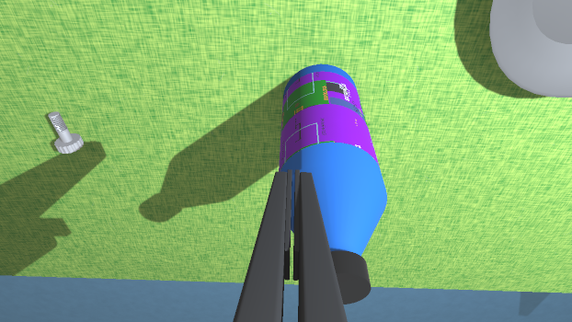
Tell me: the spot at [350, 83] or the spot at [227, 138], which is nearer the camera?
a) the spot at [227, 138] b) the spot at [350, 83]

b)

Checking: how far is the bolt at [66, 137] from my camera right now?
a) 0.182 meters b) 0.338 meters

b)

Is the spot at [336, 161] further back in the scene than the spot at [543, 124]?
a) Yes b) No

b)

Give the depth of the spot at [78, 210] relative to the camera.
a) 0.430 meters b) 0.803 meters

a)

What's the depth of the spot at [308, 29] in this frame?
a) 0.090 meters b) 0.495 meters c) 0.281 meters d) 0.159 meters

c)

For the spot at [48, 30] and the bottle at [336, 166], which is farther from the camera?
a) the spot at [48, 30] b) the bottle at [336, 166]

a)

